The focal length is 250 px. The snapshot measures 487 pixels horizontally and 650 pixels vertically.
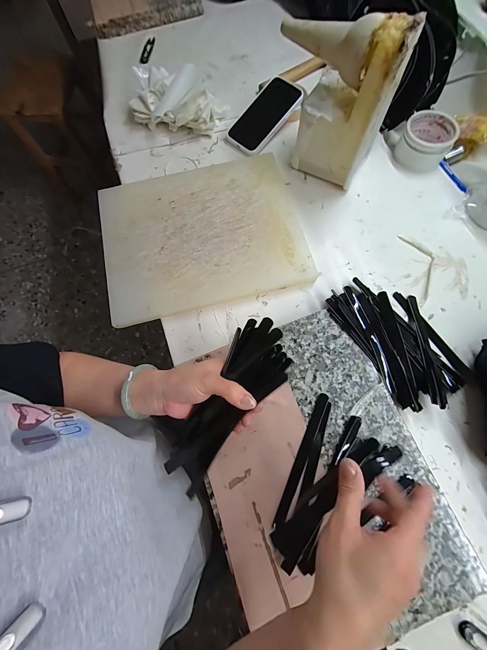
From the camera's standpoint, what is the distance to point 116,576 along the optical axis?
19.1cm

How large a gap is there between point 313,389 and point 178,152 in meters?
0.548

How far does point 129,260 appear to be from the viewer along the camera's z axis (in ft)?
1.427

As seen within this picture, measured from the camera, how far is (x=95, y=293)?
1237mm

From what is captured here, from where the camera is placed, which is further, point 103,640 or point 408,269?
point 408,269

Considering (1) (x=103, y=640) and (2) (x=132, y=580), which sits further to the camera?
(2) (x=132, y=580)

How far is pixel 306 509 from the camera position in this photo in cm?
31.2

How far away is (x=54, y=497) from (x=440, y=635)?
1.489 ft

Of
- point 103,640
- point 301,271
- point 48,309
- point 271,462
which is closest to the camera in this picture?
point 103,640

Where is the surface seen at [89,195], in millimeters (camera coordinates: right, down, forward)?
(-850, -710, 1382)

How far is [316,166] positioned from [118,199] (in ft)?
1.249

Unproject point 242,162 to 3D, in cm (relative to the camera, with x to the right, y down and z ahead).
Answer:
(-0.1, -31.7, 49.0)

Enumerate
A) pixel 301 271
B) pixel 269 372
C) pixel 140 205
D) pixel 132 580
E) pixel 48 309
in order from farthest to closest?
pixel 48 309, pixel 140 205, pixel 301 271, pixel 269 372, pixel 132 580

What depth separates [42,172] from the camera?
1301mm

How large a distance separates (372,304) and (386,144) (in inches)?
14.87

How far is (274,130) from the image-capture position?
521 mm

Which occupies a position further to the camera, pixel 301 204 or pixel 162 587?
pixel 301 204

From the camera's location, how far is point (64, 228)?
1309mm

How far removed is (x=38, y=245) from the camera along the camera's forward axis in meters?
1.312

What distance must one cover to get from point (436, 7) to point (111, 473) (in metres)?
0.910

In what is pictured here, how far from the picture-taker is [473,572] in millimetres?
292

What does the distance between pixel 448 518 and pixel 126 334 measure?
1.186 metres

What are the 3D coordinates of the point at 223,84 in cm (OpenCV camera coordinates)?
(-4.9, -58.0, 60.5)
